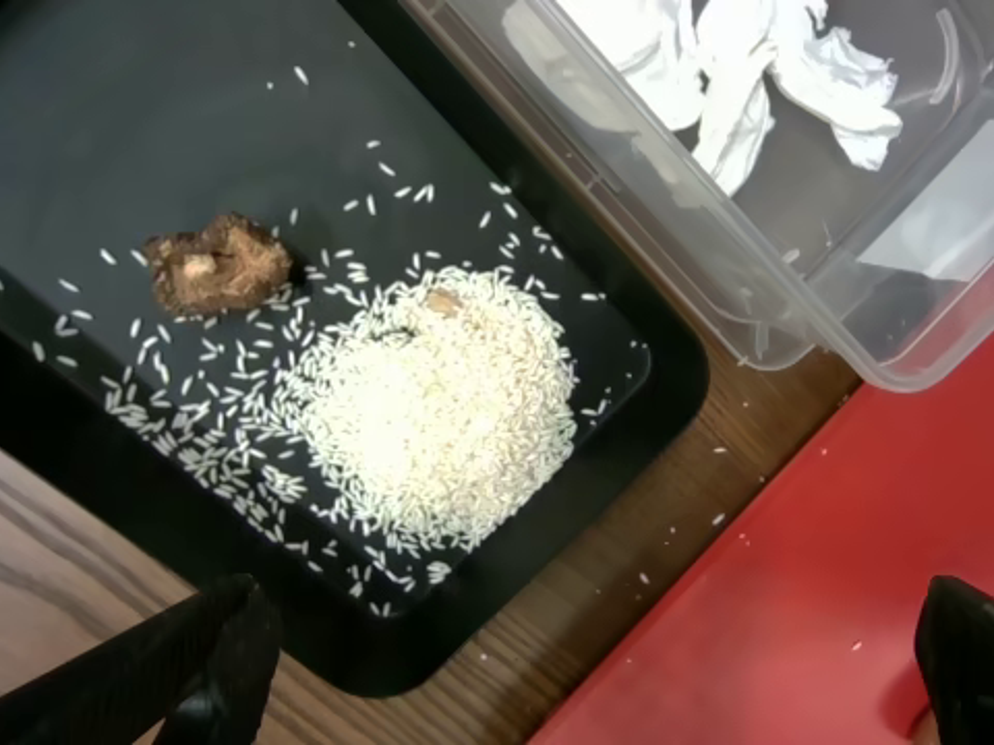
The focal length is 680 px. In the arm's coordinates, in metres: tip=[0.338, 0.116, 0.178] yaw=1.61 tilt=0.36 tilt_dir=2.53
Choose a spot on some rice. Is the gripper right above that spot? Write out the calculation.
Rice: at (442, 404)
Spot straight below the gripper: (493, 381)
Gap right in the picture: about -0.021 m
Gap up in the picture: about -0.009 m
Picture right, in the arm's axes = (cos(yaw), sin(yaw)) = (cos(1.61), sin(1.61)) = (-0.039, 0.999)
Picture up, in the arm's axes = (-sin(yaw), cos(yaw)) = (-0.999, -0.039)
Move = gap right * picture right + gap up * picture up = -0.021 * (-0.039, 0.999) + (-0.009) * (-0.999, -0.039) = (0.010, -0.021) m
New position = tip + move = (0.338, 0.116) + (0.010, -0.021) = (0.348, 0.095) m
Length of the move = sqrt(0.010^2 + (-0.021)^2) = 0.023 m
Lined up (within 0.02 m)? 0.023 >= 0.02, so no
